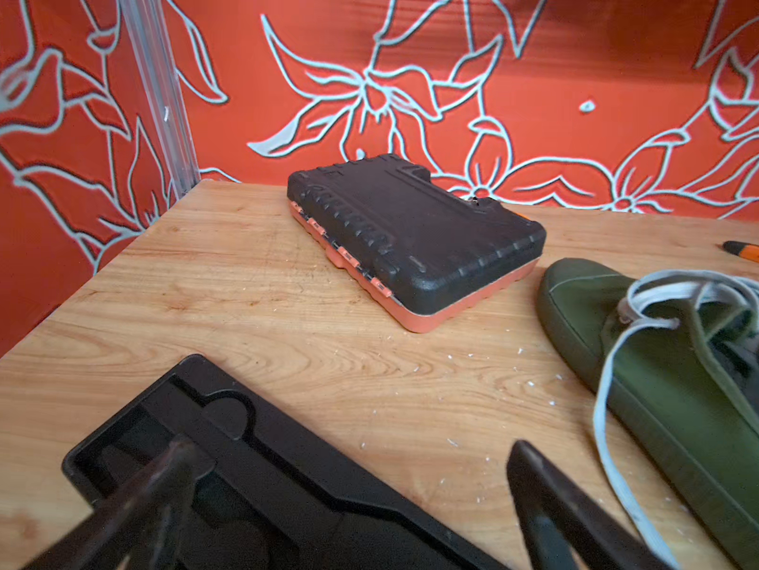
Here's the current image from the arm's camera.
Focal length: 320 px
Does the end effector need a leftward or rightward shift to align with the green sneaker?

right

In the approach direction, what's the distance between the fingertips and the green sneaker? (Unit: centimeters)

8

